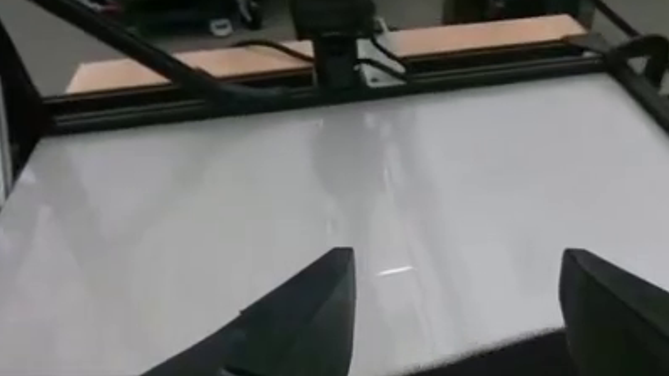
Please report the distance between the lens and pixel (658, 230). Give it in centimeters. 48.2
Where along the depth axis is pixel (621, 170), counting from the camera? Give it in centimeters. 54.5
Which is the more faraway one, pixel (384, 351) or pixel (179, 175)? pixel (179, 175)
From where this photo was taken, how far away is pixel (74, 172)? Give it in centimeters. 62.1
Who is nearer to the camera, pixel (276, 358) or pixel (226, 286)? pixel (276, 358)
